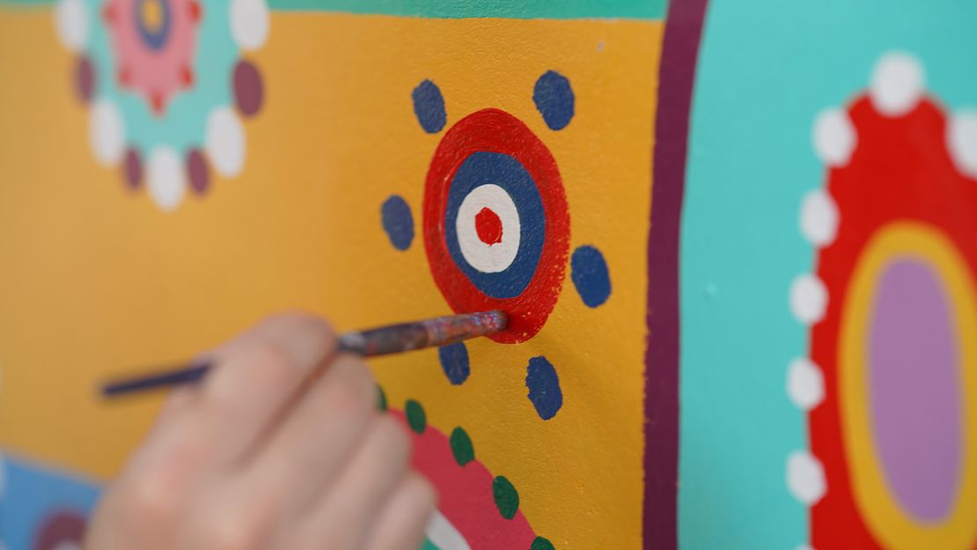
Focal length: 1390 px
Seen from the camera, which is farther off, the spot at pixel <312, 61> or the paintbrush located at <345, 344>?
The farther one is the spot at pixel <312, 61>.

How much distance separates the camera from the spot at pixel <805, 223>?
Depth: 52.9 centimetres.

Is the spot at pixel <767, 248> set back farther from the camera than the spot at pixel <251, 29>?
nope

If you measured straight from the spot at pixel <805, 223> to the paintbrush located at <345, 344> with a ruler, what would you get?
Somewhere around 18.1 centimetres.

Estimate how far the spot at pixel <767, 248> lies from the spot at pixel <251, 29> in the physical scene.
~32.3 centimetres

